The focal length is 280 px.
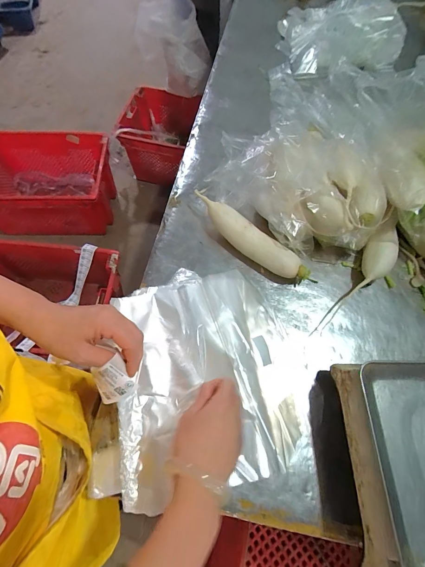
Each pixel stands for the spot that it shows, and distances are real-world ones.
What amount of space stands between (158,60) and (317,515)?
1.920 m

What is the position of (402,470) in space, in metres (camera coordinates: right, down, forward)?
(0.239, 0.234, 0.350)

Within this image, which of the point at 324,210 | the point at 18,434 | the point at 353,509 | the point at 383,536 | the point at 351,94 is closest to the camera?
the point at 18,434

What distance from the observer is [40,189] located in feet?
5.698

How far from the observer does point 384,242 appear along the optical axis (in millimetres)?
548

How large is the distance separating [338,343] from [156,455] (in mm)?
368

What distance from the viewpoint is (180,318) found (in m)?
0.474

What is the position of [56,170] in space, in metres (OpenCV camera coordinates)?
(-0.902, -0.655, 1.611)

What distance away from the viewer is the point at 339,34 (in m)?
0.855

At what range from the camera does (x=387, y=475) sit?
349 millimetres

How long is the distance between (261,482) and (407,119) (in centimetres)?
64.8

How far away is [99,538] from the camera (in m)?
0.493

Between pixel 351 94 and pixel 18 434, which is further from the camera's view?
pixel 351 94

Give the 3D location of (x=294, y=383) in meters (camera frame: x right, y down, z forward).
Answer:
(0.142, 0.172, 0.479)

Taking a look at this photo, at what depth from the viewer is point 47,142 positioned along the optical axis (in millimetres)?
1535

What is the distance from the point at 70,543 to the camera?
1.318 feet

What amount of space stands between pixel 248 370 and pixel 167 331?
0.147 metres

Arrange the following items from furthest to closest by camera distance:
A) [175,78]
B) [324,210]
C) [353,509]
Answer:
[175,78] → [324,210] → [353,509]

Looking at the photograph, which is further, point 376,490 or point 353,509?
point 353,509

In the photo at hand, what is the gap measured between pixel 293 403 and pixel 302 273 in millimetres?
239

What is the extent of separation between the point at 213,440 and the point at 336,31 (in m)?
1.153

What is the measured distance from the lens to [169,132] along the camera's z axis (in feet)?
6.052

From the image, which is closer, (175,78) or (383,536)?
(383,536)
